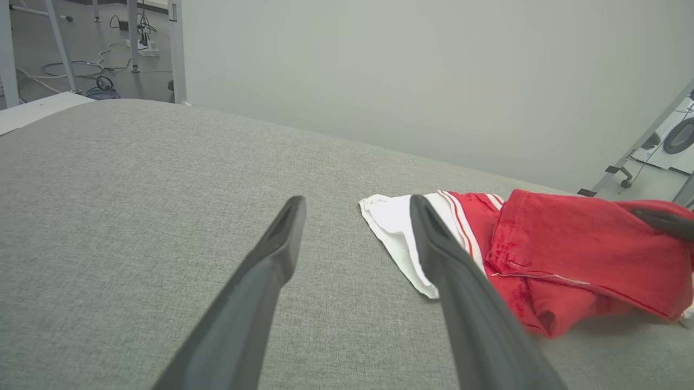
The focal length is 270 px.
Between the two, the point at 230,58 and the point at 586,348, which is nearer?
the point at 586,348

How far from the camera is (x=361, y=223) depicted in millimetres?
273

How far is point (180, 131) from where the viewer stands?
13.09 inches

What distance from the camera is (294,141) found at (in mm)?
386

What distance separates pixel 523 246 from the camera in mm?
261

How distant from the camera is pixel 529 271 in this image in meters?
0.238

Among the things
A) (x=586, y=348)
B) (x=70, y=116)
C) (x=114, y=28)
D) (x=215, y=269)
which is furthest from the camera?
(x=114, y=28)

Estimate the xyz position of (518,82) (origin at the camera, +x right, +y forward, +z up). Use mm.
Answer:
(401, 604, 242)

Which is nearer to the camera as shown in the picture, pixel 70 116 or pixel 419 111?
pixel 70 116

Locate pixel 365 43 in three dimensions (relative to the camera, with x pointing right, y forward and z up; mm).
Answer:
(41, 566, 308)

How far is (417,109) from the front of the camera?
0.649 m

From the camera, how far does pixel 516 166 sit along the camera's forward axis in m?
0.742

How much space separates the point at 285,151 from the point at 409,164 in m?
0.195

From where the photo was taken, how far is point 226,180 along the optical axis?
27.4 centimetres

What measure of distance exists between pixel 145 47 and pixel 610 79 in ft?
7.011

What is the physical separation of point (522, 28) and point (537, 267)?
0.542 meters

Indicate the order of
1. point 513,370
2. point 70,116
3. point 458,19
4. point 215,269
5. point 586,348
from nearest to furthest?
point 513,370, point 215,269, point 586,348, point 70,116, point 458,19

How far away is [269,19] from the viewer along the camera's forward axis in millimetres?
542

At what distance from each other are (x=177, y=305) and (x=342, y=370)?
116mm

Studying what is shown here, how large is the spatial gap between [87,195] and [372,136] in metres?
0.575

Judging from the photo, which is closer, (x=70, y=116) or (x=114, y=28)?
(x=70, y=116)

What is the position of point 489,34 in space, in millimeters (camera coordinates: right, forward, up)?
(304, 548, 322)

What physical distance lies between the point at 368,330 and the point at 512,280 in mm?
146
